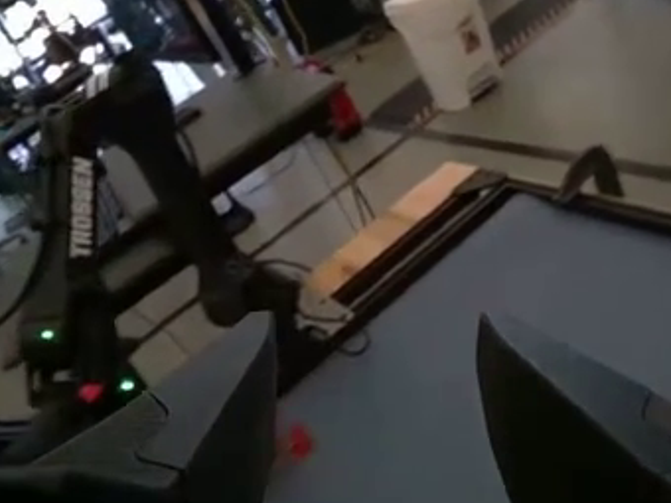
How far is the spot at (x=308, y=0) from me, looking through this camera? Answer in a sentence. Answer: The camera sees the spot at (x=308, y=0) at a depth of 473.0 cm.
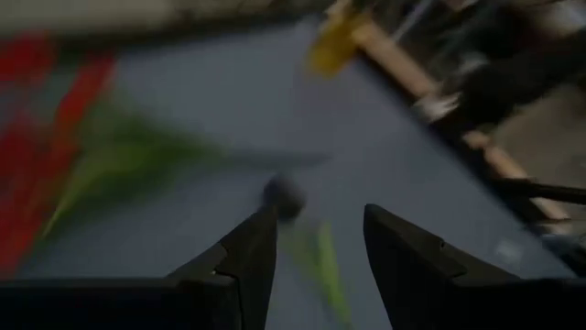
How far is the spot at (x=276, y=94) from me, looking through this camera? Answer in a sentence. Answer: The camera sees the spot at (x=276, y=94) at a depth of 42.0 cm.
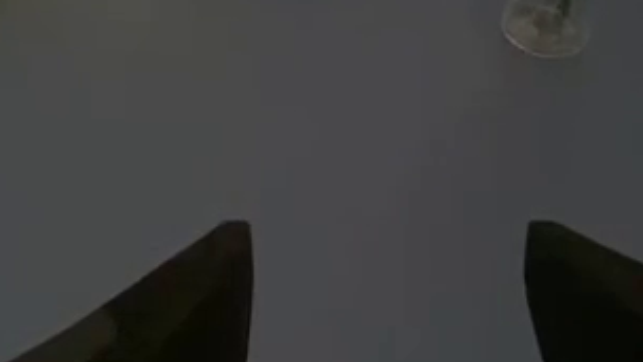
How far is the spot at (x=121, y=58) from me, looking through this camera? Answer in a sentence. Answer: The camera sees the spot at (x=121, y=58) at a depth of 45.2 cm.
